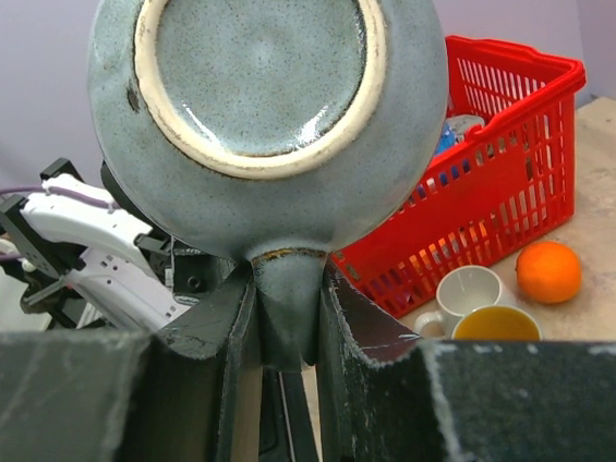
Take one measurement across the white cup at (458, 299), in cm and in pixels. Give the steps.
Actual size ≈ 10.8 cm
Edges: (418, 318), (500, 281)
Size in pixels = √((500 − 418)² + (318 − 281)²) = 90 px
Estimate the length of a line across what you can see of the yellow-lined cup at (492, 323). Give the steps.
Actual size ≈ 7.5 cm
Edges: (458, 323), (536, 323)
Size in pixels = 536 − 458 = 78 px
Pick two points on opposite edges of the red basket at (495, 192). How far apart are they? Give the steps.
Actual size ≈ 38.0 cm
Edges: (414, 309), (547, 55)
Size in pixels = √((547 − 414)² + (309 − 55)²) = 287 px
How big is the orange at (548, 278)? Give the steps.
Actual size ≈ 7.5 cm
Edges: (548, 242), (548, 303)
Size in pixels = 303 − 242 = 61 px
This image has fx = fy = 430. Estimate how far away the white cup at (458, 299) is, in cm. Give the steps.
Distance = focal length × actual size ÷ size in pixels = 430 × 10.8 ÷ 90 = 51.6 cm
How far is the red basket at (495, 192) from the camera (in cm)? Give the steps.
Distance = focal length × actual size ÷ size in pixels = 430 × 38.0 ÷ 287 = 56.9 cm
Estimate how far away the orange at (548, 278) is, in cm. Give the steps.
Distance = focal length × actual size ÷ size in pixels = 430 × 7.5 ÷ 61 = 52.9 cm
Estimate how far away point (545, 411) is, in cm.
3.0
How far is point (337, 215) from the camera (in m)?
0.10
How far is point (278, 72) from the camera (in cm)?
8.8
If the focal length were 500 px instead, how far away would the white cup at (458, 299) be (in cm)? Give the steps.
Distance = focal length × actual size ÷ size in pixels = 500 × 10.8 ÷ 90 = 60.0 cm
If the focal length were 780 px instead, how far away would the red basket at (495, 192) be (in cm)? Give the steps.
Distance = focal length × actual size ÷ size in pixels = 780 × 38.0 ÷ 287 = 103.3 cm
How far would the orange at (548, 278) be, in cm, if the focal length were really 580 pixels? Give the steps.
Distance = focal length × actual size ÷ size in pixels = 580 × 7.5 ÷ 61 = 71.3 cm
